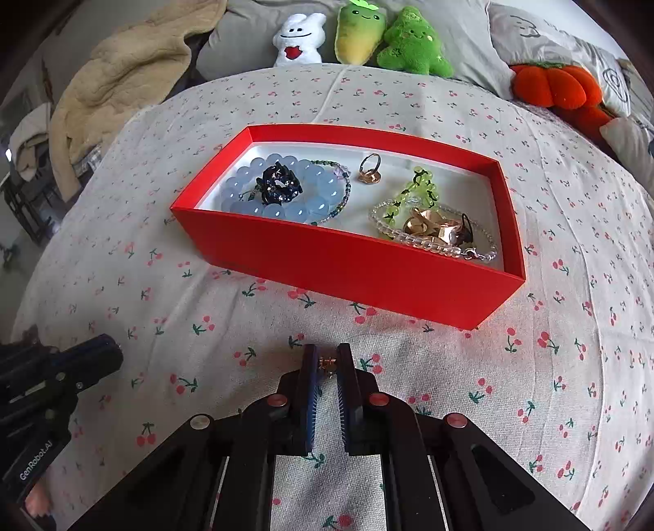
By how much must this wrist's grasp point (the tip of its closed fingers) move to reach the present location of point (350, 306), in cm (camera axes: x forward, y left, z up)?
(0.8, -1.1, 2.6)

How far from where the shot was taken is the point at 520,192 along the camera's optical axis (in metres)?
0.180

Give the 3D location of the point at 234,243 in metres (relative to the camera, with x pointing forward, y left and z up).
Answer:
(0.126, 0.050, 0.023)

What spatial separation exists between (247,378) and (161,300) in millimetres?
84

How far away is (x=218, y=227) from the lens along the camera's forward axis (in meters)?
0.116

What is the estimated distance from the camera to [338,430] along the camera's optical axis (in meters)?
0.101

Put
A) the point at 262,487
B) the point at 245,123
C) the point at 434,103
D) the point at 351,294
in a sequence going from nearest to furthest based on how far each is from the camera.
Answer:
the point at 262,487, the point at 351,294, the point at 434,103, the point at 245,123

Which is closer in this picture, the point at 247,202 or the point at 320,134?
the point at 247,202

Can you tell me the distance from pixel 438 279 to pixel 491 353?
6.0 cm

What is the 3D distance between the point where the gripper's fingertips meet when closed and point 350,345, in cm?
1.3

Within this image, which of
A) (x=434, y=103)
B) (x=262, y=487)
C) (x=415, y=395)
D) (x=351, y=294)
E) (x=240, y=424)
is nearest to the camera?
(x=262, y=487)

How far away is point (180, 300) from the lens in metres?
0.143

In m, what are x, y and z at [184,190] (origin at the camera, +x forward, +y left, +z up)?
(0.121, 0.083, 0.056)

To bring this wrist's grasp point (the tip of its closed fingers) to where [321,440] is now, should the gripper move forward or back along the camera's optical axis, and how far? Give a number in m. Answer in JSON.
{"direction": "back", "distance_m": 0.030}

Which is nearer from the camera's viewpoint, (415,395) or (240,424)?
(240,424)

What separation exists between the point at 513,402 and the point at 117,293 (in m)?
0.272

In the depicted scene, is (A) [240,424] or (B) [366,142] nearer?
(A) [240,424]

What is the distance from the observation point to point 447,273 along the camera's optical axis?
9.1 centimetres

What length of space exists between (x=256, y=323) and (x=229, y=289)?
3.1cm

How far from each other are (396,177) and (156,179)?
26.6 cm

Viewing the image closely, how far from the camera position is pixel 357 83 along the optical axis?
0.268 meters

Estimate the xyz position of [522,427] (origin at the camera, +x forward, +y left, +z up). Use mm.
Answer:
(86, -101, -73)

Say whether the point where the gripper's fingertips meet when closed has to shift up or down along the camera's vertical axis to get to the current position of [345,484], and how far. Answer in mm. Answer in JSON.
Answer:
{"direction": "down", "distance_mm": 51}

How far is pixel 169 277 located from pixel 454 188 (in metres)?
0.194

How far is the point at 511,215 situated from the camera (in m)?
0.095

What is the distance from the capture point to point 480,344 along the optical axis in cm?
11.7

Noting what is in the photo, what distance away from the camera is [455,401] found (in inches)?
3.98
